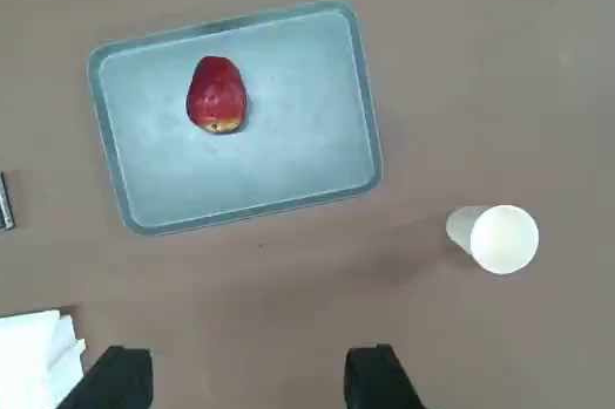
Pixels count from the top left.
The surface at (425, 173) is 0 mm above the table.
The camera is 604 mm above the table.
